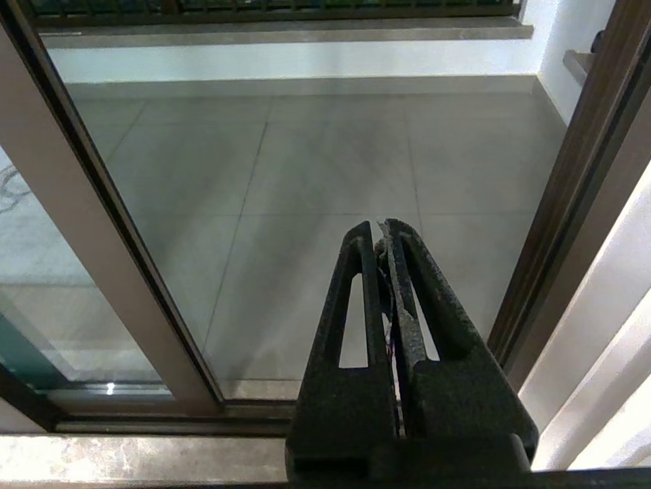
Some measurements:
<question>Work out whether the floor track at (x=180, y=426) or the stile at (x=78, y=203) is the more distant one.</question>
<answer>The floor track, it's more distant.</answer>
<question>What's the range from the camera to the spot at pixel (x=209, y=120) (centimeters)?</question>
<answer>190.2 cm.</answer>
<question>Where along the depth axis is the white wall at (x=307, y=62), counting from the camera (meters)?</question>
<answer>The camera is 1.988 m from the white wall at (x=307, y=62).</answer>
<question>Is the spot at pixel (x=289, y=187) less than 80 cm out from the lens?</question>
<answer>No.</answer>
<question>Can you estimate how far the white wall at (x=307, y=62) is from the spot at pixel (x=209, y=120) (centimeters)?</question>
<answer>Approximately 52.0 cm.</answer>
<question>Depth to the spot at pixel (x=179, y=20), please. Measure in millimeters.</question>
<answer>About 1950 mm.</answer>
